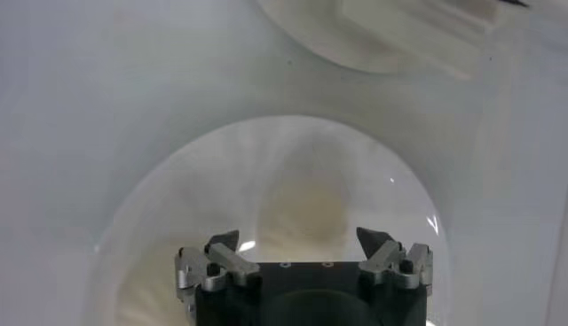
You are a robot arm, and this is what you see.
In camera coordinates, the blurred baozi located at 302,208 has a depth of 25.8 centimeters.
The camera sees pixel 411,105 at a depth of 29.2 centimeters.
Weighing pixel 115,75 against pixel 434,112 for camera distance, the nearer is pixel 115,75.
The z-distance from the camera to pixel 250,47 is 25.0 centimeters.
The image puts pixel 177,56 at a depth of 23.5 centimeters.
The actual distance between the blurred baozi located at 302,208 and pixel 177,56 is close to 16.4 centimeters.
The estimated distance from pixel 250,47 to pixel 115,75 is 11.0 centimeters.
The camera is separated from pixel 306,63 by 26.3 centimeters.
